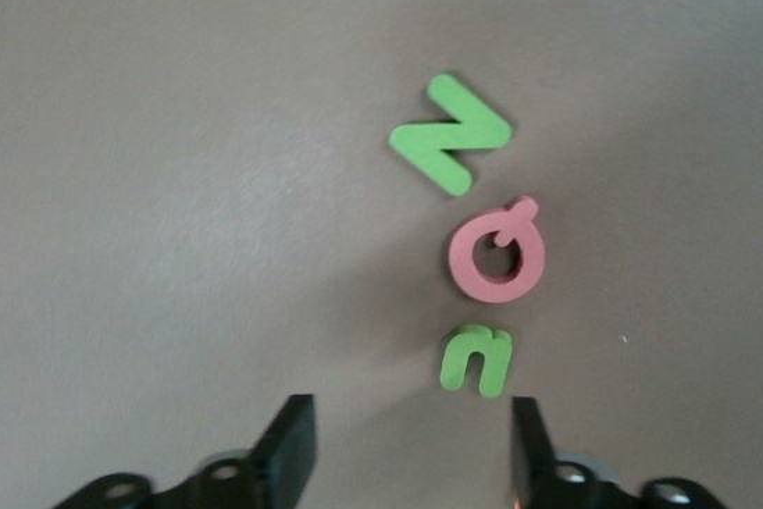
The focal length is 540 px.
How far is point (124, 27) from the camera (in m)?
0.178
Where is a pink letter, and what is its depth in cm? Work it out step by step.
Location: (510, 223)
Opposite edges: (452, 275), (541, 237)
Span in pixels = sqrt((541 - 452)**2 + (275 - 237)**2) = 97 px
Physical span ~ 3.3 cm
Distance = focal length * physical span / span in pixels = 540 * 3.3 / 97 = 18.4 cm
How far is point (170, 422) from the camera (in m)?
0.212
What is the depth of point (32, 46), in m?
0.180
